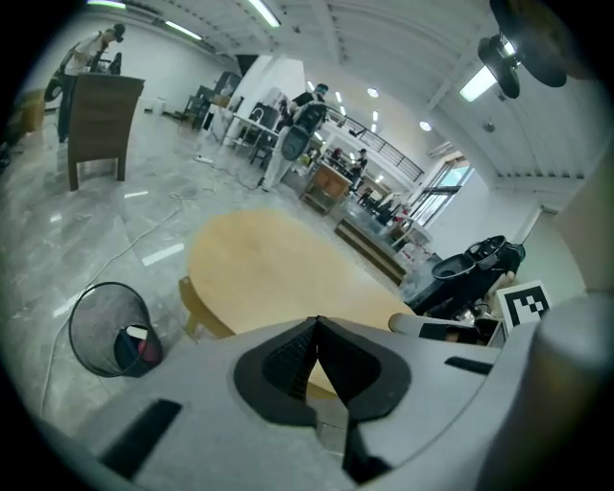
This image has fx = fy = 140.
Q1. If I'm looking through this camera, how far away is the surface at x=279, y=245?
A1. The camera is 405 mm from the surface at x=279, y=245.

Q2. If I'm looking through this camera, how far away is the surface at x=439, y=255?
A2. The camera is 2235 mm from the surface at x=439, y=255.

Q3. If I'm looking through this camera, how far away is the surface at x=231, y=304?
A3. The camera is 210 mm from the surface at x=231, y=304.

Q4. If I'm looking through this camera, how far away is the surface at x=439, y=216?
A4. The camera is 2901 mm from the surface at x=439, y=216.

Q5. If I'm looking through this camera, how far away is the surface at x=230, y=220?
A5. The camera is 358 mm from the surface at x=230, y=220.

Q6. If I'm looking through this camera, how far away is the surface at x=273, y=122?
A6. The camera is 2679 mm from the surface at x=273, y=122.

